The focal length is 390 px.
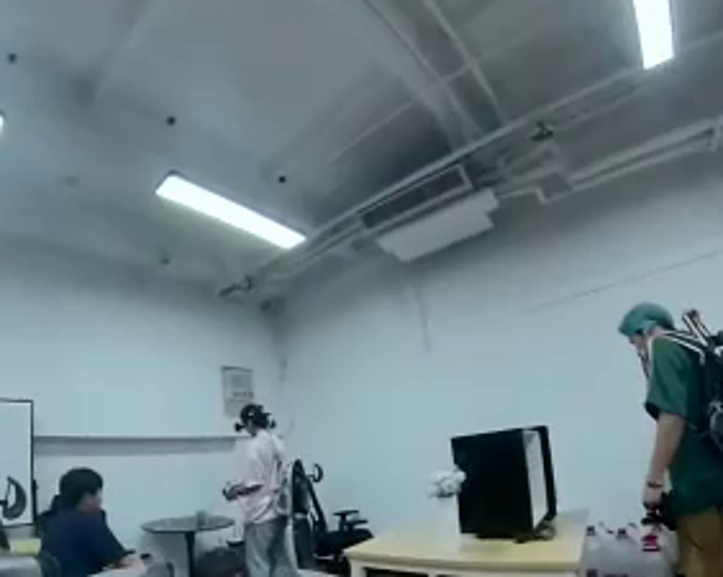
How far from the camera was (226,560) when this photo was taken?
2.94m

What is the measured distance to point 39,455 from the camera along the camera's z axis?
6.808 ft

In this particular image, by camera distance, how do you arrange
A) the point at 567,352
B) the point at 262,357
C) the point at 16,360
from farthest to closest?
the point at 262,357
the point at 567,352
the point at 16,360

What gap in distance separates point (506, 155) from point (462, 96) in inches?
21.21

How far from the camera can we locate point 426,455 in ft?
11.29

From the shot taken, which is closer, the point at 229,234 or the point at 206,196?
the point at 206,196

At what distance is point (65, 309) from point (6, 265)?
0.65 meters

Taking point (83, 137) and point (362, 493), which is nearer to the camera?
point (83, 137)

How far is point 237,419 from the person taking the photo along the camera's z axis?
3.86 meters

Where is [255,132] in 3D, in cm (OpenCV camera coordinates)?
(-74.2, -122.0, 290.8)

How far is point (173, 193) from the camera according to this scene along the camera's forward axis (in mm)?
2291

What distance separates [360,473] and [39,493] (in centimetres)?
303.8

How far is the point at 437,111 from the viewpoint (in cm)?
300.2

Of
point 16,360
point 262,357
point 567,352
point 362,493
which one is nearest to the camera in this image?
point 16,360

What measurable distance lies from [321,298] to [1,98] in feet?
11.86

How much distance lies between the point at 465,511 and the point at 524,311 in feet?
6.63

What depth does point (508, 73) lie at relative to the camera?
3.00 meters

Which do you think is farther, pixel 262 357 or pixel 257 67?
pixel 262 357

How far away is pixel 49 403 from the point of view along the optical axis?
2286 millimetres

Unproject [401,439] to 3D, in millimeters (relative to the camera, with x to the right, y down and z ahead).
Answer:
(432, 1403, 3613)

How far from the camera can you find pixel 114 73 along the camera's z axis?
1967mm

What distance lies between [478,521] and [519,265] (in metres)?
2.33

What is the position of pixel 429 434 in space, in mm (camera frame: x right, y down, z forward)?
(669, 1291, 3494)
